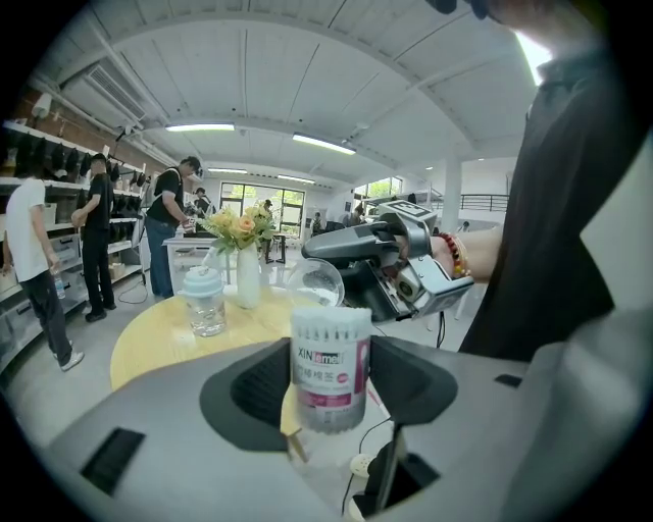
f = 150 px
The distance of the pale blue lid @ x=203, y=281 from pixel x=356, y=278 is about 0.30 m.
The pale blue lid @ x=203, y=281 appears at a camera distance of 0.27 m.
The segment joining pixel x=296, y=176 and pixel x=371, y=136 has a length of 2.95 m.
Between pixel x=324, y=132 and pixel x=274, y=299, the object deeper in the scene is pixel x=324, y=132.
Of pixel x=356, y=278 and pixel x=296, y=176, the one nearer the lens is pixel x=356, y=278.
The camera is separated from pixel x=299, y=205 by 5.16 m.
